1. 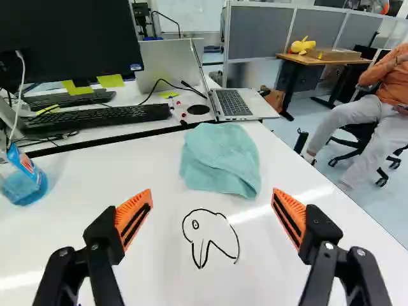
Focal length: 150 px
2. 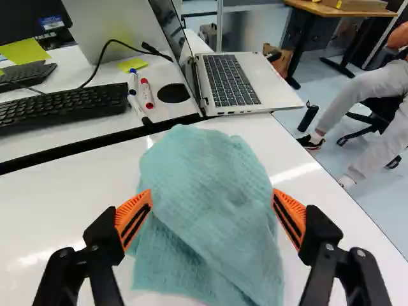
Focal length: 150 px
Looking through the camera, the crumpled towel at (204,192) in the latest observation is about nineteen centimetres away.
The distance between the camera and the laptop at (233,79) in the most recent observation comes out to forty centimetres.
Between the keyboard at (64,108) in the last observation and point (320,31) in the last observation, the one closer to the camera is the keyboard at (64,108) in the last observation.
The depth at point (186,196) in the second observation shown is nineteen centimetres.
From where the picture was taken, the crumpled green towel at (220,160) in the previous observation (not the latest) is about thirty-five centimetres away.
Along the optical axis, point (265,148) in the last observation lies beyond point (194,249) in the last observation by twelve centimetres.
